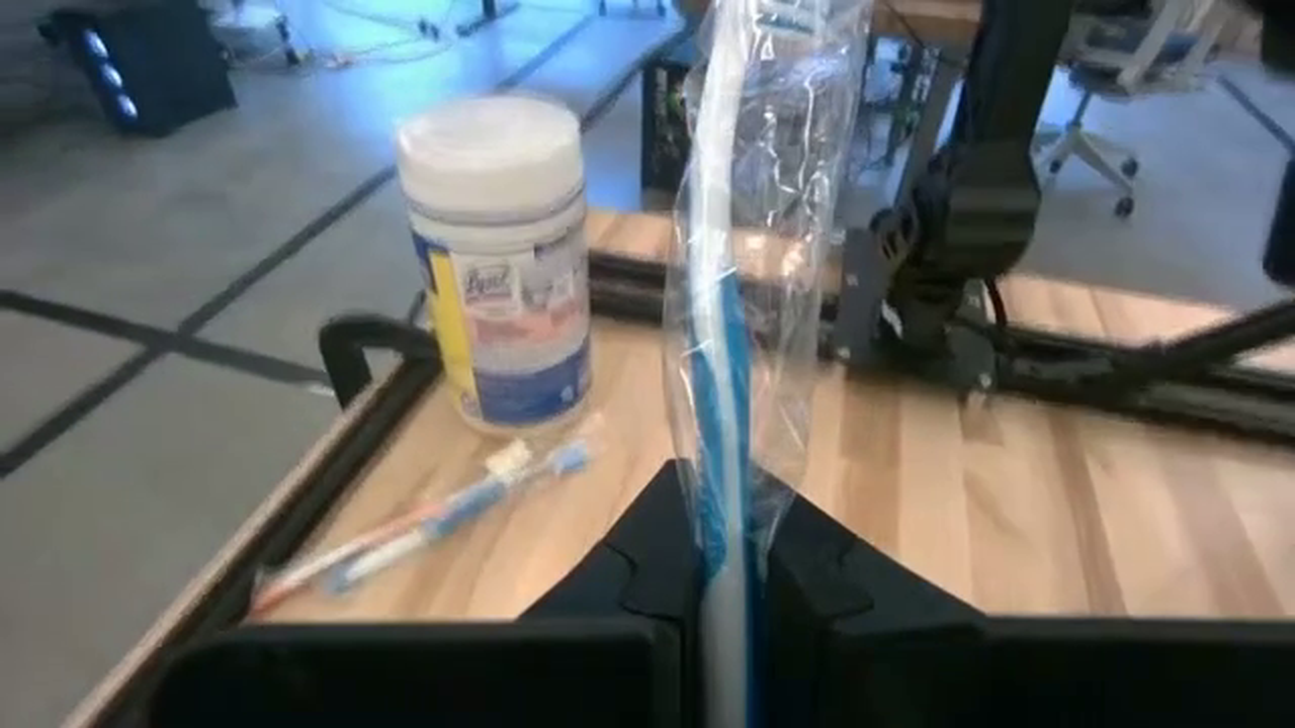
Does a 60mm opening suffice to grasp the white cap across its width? nope
